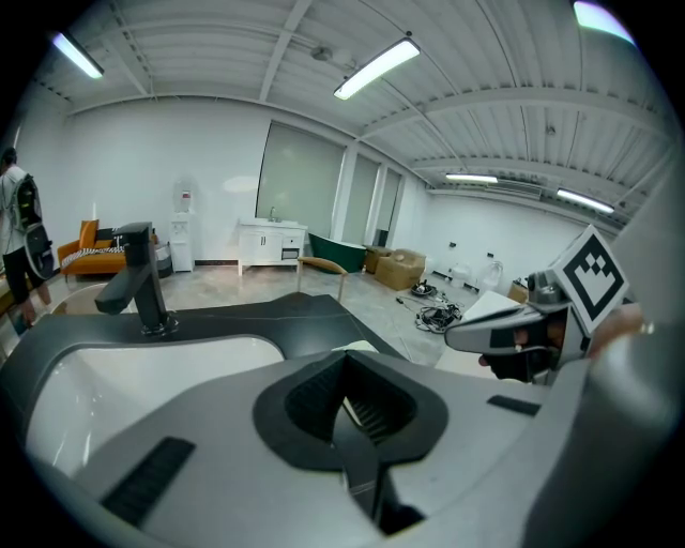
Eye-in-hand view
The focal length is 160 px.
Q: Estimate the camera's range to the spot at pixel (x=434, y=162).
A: 2.762 m.
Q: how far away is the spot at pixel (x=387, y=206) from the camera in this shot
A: 3.780 m.
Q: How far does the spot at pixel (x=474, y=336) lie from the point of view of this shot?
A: 0.126 m.
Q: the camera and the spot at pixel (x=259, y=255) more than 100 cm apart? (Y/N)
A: Y.
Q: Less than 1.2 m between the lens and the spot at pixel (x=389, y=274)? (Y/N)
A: N.
